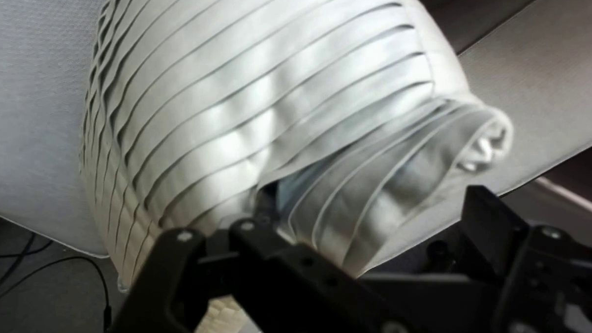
**Estimate depth: the point at 491,196. (in mm)**
I'd estimate 144 mm.

**Depth to the point at 89,270, please. (in mm)**
Somewhere near 1188 mm.

**Taking 700 mm as the threshold, is the point at 488,181 beyond it from the camera?**
Nope.

**What's the distance to the point at 57,166 from the camera position? (in mm)**
It's 425 mm away.

**How far is the point at 100,304 from me, looking through this camera? (in mm)**
Depth: 1289 mm.

**How far is the point at 100,304 from the point at 488,181? (in mm)**
Roughly 1349 mm.

